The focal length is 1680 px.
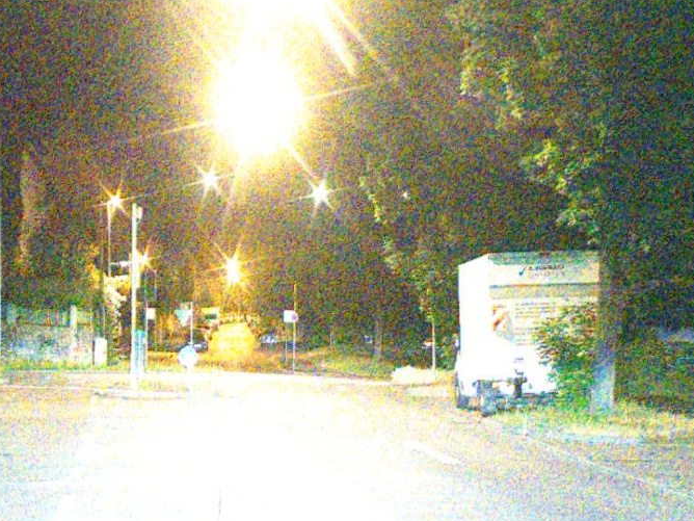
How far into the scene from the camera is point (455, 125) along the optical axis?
1712 inches

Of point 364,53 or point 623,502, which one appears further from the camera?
point 364,53

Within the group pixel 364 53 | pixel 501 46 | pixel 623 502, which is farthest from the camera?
pixel 364 53

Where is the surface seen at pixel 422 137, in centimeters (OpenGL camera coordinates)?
(210, 329, -4762)

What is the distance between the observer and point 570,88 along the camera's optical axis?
27333 millimetres

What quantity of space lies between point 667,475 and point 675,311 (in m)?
44.4

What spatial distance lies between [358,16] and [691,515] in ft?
100

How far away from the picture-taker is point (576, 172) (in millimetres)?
26948

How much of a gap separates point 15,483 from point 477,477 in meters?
5.20

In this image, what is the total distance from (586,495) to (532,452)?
639cm

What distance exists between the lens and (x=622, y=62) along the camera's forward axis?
2609cm

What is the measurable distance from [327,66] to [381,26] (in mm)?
2443

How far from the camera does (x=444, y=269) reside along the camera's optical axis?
150 feet

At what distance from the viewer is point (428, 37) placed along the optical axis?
153 ft

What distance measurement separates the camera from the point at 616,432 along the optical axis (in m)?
25.2

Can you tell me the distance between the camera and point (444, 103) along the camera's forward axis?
143 ft

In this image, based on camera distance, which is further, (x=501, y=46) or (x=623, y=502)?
(x=501, y=46)

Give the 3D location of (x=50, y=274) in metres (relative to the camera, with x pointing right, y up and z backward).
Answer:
(-13.49, -0.57, -75.73)

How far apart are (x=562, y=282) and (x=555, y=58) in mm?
6375

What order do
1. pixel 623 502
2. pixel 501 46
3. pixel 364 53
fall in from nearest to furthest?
pixel 623 502
pixel 501 46
pixel 364 53

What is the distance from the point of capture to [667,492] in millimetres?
17581

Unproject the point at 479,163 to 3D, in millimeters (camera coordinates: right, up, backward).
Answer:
(3384, 2356, -43144)
